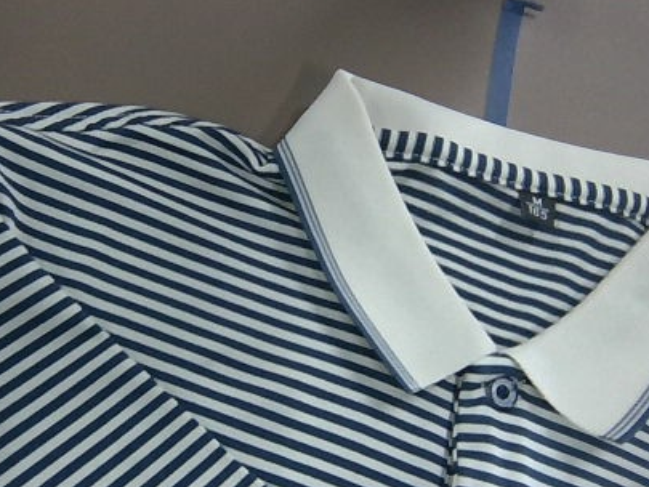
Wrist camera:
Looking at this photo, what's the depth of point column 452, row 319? Around 10.6 inches.
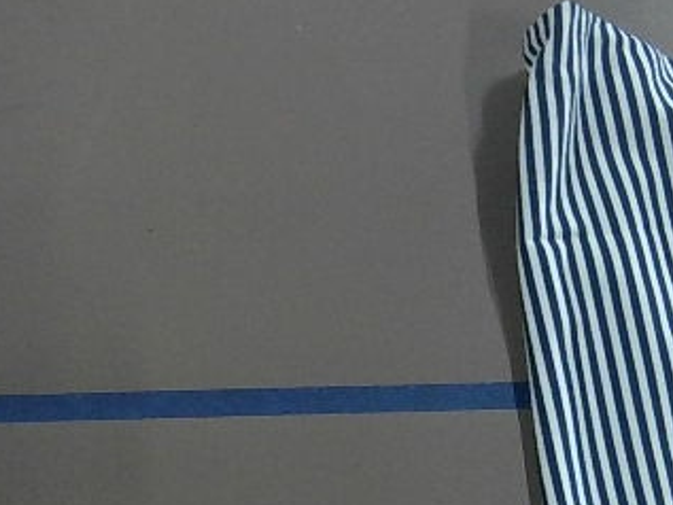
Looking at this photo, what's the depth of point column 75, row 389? Around 13.7 inches.
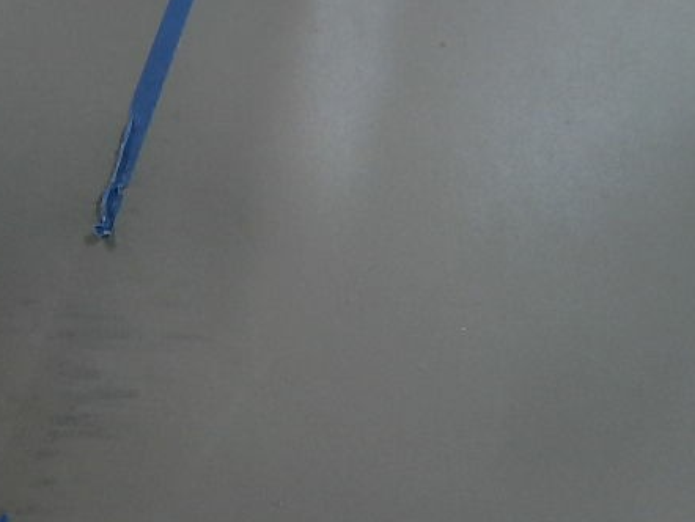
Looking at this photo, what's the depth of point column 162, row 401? Around 11.0 inches.
